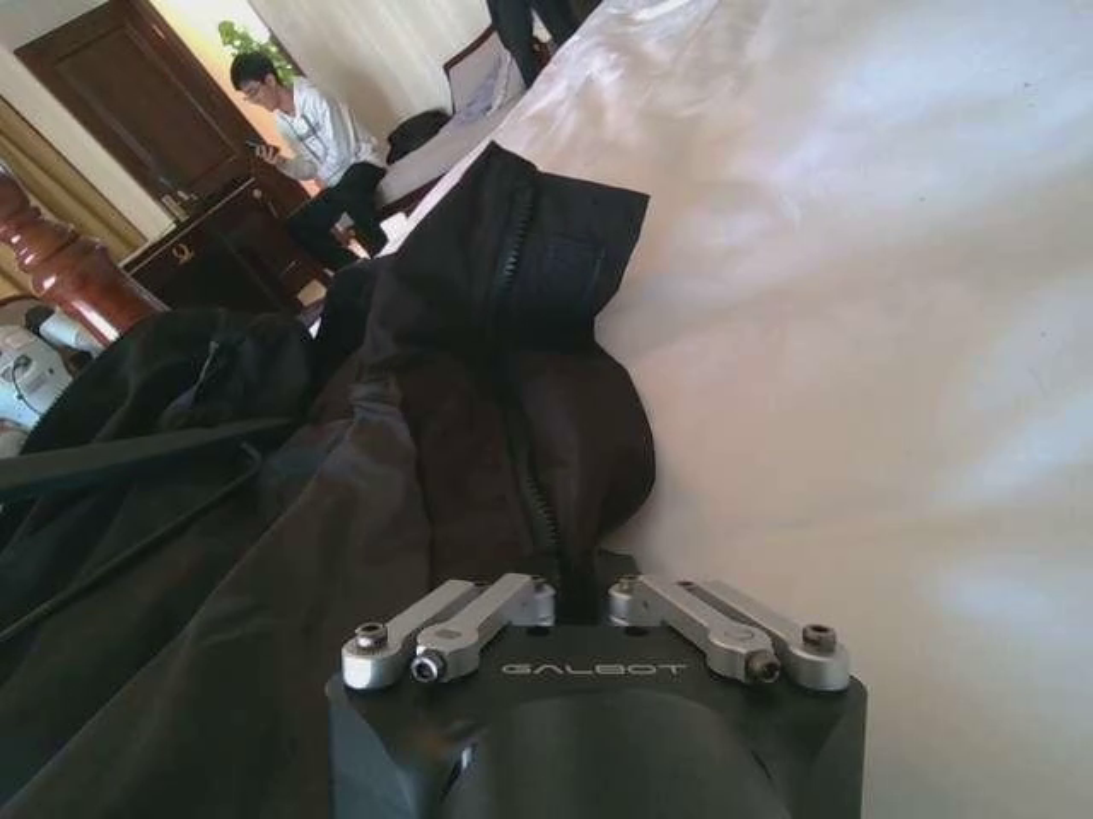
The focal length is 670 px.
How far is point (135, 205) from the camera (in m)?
4.426
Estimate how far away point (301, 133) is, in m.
3.495
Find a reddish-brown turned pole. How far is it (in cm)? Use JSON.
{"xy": [70, 268], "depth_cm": 74.0}
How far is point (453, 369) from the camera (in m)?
0.343
